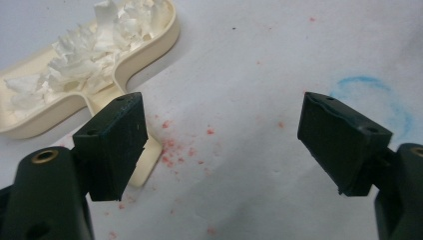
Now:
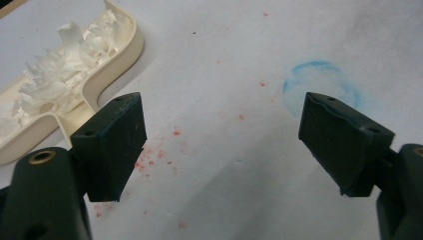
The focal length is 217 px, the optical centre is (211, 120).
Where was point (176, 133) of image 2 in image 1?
[209, 132]
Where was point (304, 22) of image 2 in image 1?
[354, 33]
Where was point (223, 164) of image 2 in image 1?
[259, 172]
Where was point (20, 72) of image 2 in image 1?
[46, 44]
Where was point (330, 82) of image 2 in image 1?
[379, 101]
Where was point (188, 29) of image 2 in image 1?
[227, 23]
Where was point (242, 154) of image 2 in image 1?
[280, 164]
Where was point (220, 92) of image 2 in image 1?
[260, 95]
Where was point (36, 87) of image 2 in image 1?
[67, 63]
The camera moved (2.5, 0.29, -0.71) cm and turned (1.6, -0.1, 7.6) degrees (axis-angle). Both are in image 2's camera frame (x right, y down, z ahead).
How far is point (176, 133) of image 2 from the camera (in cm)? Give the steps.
Same point in image 1: (209, 132)
Lens distortion: small
Corrected for the turn = (209, 132) rotated by (-1.6, 0.1, -7.6) degrees = (211, 138)
Disparity in x = 211 - 176 = 35 px
Pixels from centre = 211 - 211 = 0 px
Depth = (focal length × move right - pixels from centre × move ahead) / disparity = (217 × 2.5 - 0 × (-0.71)) / 35 = (542.5 - 0) / 35 = 542.5 / 35 = 15.5 cm
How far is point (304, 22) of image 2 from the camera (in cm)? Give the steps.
Same point in image 1: (354, 33)
Lens distortion: small
Corrected for the turn = (354, 33) rotated by (-1.6, 0.1, -7.6) degrees = (341, 22)
Disparity in x = 341 - 304 = 37 px
Pixels from centre = 341 - 211 = 130 px
Depth = (focal length × move right - pixels from centre × move ahead) / disparity = (217 × 2.5 - 130 × (-0.71)) / 37 = (542.5 - (-92.3)) / 37 = 634.8 / 37 = 17.2 cm
